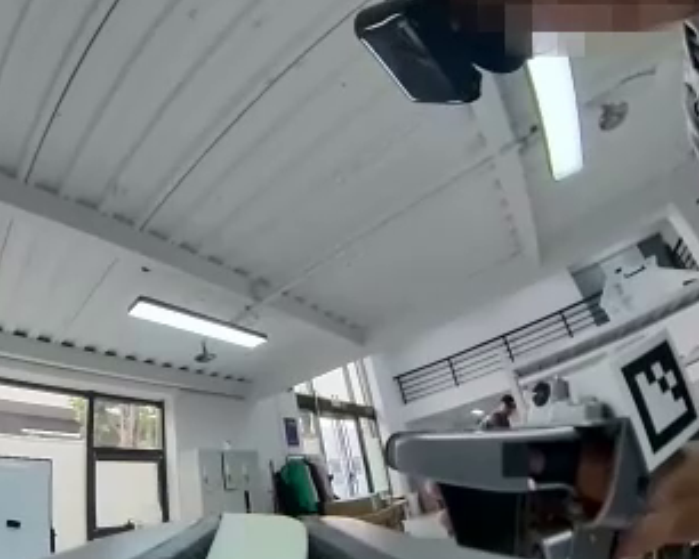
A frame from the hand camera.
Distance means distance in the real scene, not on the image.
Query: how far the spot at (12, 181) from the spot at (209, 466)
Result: Roughly 312.8 cm.
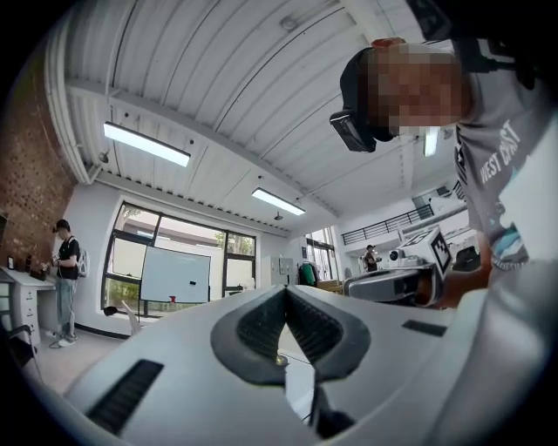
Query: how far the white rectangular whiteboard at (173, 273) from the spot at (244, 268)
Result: Roughly 189.2 cm.
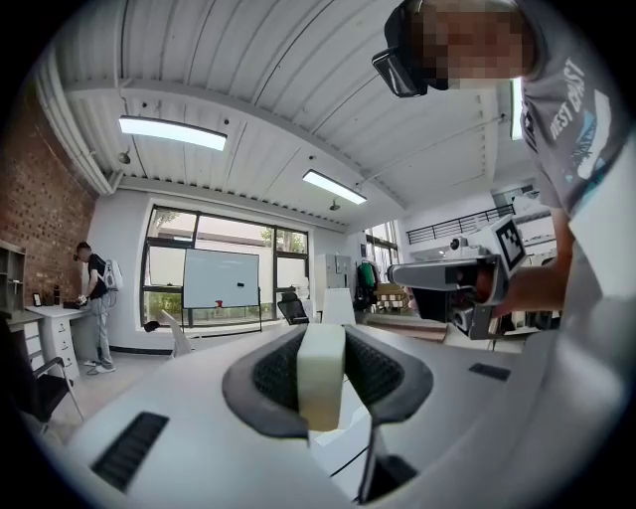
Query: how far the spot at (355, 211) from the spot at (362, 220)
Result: Roughly 56.1 cm.
